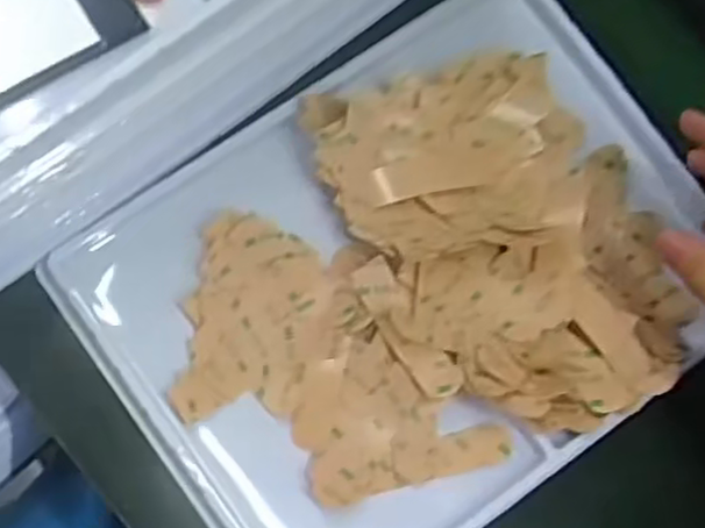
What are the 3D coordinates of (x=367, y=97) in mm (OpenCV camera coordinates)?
(5, -86, 461)

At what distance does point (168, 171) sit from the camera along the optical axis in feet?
1.416

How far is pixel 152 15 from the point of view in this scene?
0.349 meters

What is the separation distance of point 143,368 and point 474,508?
187mm

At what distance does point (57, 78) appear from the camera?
1.089 feet

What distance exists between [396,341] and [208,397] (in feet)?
0.329

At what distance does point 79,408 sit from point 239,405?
0.270ft

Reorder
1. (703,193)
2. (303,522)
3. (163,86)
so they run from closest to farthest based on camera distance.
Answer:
(163,86)
(303,522)
(703,193)

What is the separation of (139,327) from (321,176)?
124 millimetres

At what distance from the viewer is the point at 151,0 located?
1.153 ft

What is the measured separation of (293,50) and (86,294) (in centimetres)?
16.3

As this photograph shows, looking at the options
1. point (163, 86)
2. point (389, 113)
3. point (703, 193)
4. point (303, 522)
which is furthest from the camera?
point (703, 193)

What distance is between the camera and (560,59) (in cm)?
52.4

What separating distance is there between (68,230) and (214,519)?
163 millimetres

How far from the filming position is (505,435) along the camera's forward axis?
437 millimetres

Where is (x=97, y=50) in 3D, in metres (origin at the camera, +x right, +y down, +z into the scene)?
(-0.105, -0.087, 0.340)

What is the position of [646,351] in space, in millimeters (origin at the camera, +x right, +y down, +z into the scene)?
(154, 50, 469)

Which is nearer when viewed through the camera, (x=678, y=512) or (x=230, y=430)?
(x=230, y=430)

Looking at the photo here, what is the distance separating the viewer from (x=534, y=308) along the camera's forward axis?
0.445 metres

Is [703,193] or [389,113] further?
[703,193]

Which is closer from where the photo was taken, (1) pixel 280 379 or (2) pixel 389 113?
(1) pixel 280 379

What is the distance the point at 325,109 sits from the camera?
462 millimetres

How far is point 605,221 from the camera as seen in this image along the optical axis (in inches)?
19.32
